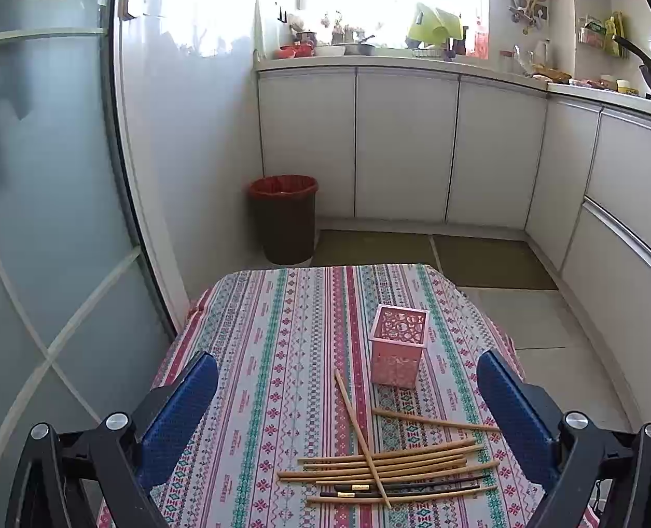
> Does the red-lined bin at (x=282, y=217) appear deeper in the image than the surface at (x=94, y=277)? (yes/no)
yes
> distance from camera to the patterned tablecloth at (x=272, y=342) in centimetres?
55.0 cm
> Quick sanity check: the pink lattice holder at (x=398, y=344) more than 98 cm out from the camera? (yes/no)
no
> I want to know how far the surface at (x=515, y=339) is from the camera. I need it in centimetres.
84.2 cm
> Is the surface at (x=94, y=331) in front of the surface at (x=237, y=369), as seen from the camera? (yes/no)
yes
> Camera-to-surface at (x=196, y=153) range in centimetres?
80.1 cm
